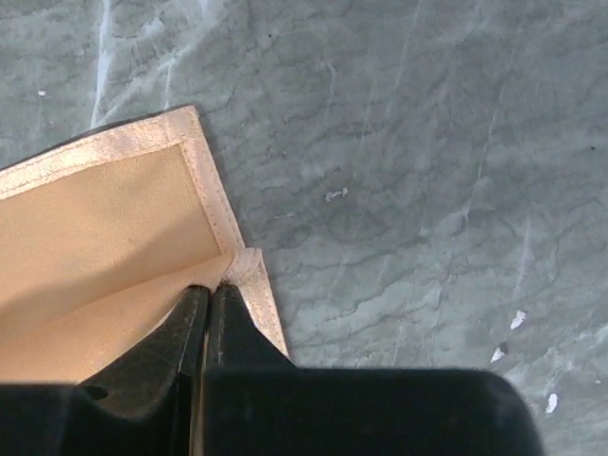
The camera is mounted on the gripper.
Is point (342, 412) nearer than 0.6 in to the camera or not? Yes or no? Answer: No
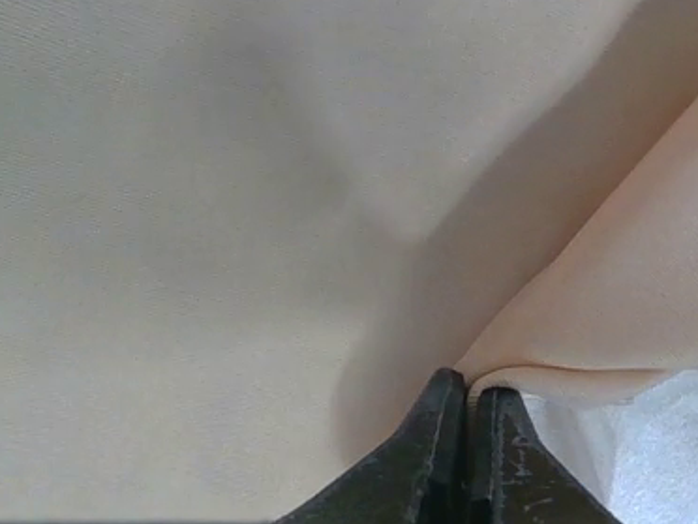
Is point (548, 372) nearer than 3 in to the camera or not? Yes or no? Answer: No
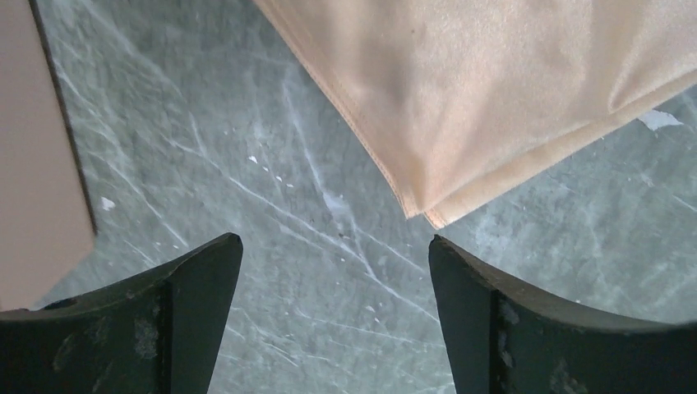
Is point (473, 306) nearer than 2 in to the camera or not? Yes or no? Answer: No
